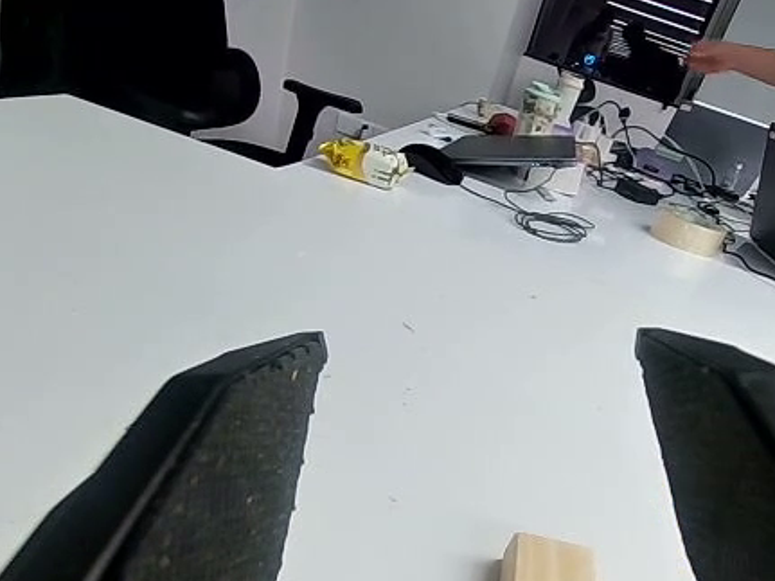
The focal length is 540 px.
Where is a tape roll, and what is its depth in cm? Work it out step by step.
Position in the image: (687, 231)
Edge pixels: (656, 218), (723, 244)
Span in the image = sqrt((723 - 656)**2 + (244 - 218)**2) = 72 px
True span ~ 11.3 cm
Distance = focal length * true span / span in the image = 540 * 11.3 / 72 = 84.8 cm
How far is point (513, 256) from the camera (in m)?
0.589
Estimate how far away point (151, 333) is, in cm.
29.0
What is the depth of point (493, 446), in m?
0.295
